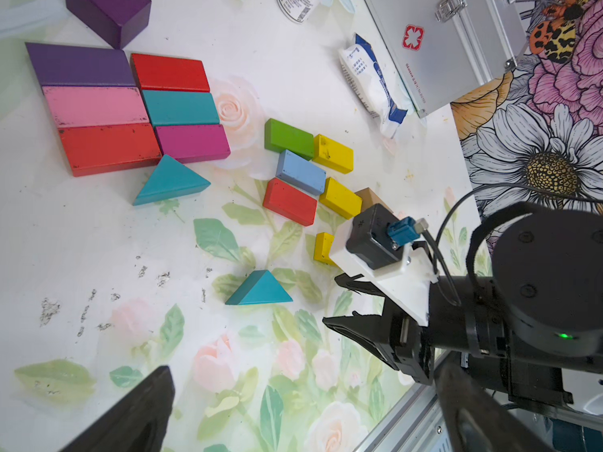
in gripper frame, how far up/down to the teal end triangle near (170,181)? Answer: 2.3 cm up
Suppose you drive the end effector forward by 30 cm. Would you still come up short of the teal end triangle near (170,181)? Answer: nope
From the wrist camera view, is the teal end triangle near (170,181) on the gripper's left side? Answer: yep
